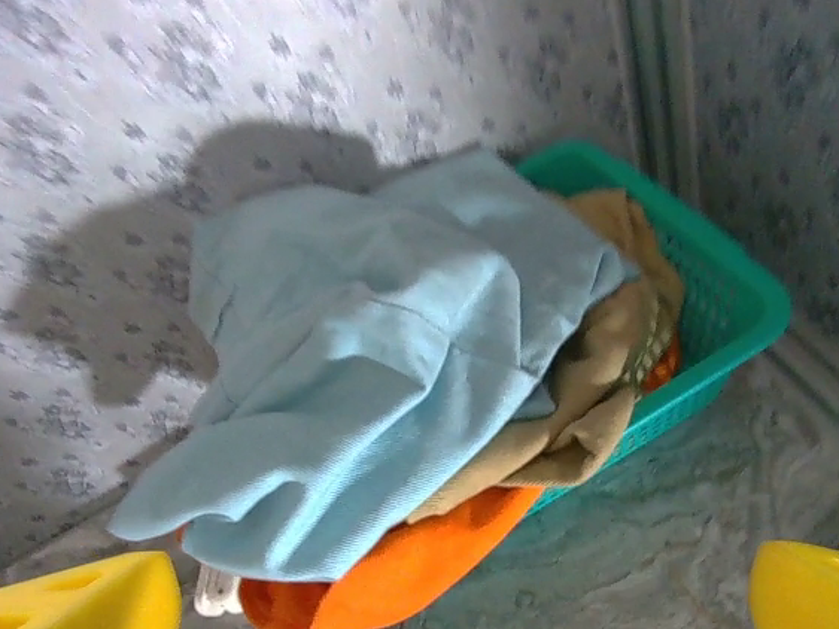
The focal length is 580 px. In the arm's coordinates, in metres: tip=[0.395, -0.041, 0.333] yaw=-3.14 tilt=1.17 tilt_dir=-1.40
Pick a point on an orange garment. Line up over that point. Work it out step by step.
Orange garment: pixel (398, 570)
Where the gripper would land: below the image
Error right in the image ~ -0.101 m
Error up in the image ~ 0.072 m
Image right, in the arm's axes = (cos(yaw), sin(yaw)) = (cos(-3.14), sin(-3.14)) = (-1.000, -0.002)
Image up, in the arm's axes = (-sin(yaw), cos(yaw)) = (0.002, -1.000)
Move = error right * image right + error up * image up = -0.101 * (-1.000, -0.002) + 0.072 * (0.002, -1.000) = (0.101, -0.072) m
New position = tip + move = (0.395, -0.041) + (0.101, -0.072) = (0.496, -0.113) m
Distance to move = sqrt(0.101**2 + (-0.072)**2) = 0.124 m
Lined up before the move (within 0.02 m)? 0.124 >= 0.02, so no
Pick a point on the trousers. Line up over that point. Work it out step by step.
Trousers: pixel (383, 356)
Where the gripper would land: below the image
Error right in the image ~ -0.082 m
Error up in the image ~ 0.154 m
Image right, in the arm's axes = (cos(yaw), sin(yaw)) = (cos(-3.14), sin(-3.14)) = (-1.000, -0.002)
Image up, in the arm's axes = (-sin(yaw), cos(yaw)) = (0.002, -1.000)
Move = error right * image right + error up * image up = -0.082 * (-1.000, -0.002) + 0.154 * (0.002, -1.000) = (0.082, -0.154) m
New position = tip + move = (0.395, -0.041) + (0.082, -0.154) = (0.477, -0.195) m
Distance to move = sqrt(0.082**2 + (-0.154)**2) = 0.174 m
Lined up before the move (within 0.02 m)? 0.174 >= 0.02, so no
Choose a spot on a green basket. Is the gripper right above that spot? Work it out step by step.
Green basket: pixel (724, 316)
Where the gripper would land: below the image
Error right in the image ~ 0.094 m
Error up in the image ~ 0.222 m
Image right, in the arm's axes = (cos(yaw), sin(yaw)) = (cos(-3.14), sin(-3.14)) = (-1.000, -0.002)
Image up, in the arm's axes = (-sin(yaw), cos(yaw)) = (0.002, -1.000)
Move = error right * image right + error up * image up = 0.094 * (-1.000, -0.002) + 0.222 * (0.002, -1.000) = (-0.094, -0.222) m
New position = tip + move = (0.395, -0.041) + (-0.094, -0.222) = (0.301, -0.263) m
Distance to move = sqrt((-0.094)**2 + (-0.222)**2) = 0.241 m
Lined up (within 0.02 m)? 0.241 >= 0.02, so no
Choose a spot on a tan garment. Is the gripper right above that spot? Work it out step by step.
Tan garment: pixel (605, 385)
Where the gripper would land: below the image
Error right in the image ~ 0.015 m
Error up in the image ~ 0.168 m
Image right, in the arm's axes = (cos(yaw), sin(yaw)) = (cos(-3.14), sin(-3.14)) = (-1.000, -0.002)
Image up, in the arm's axes = (-sin(yaw), cos(yaw)) = (0.002, -1.000)
Move = error right * image right + error up * image up = 0.015 * (-1.000, -0.002) + 0.168 * (0.002, -1.000) = (-0.015, -0.168) m
New position = tip + move = (0.395, -0.041) + (-0.015, -0.168) = (0.380, -0.209) m
Distance to move = sqrt((-0.015)**2 + (-0.168)**2) = 0.169 m
Lined up (within 0.02 m)? 0.169 >= 0.02, so no
